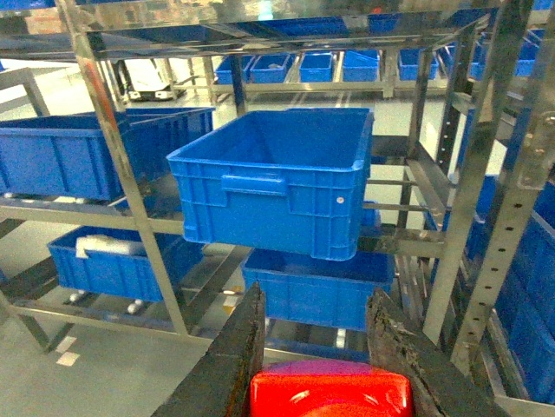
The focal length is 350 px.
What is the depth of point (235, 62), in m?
1.237
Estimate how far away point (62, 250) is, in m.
1.141
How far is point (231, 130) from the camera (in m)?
0.808
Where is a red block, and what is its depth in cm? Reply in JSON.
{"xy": [329, 392], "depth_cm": 6.5}
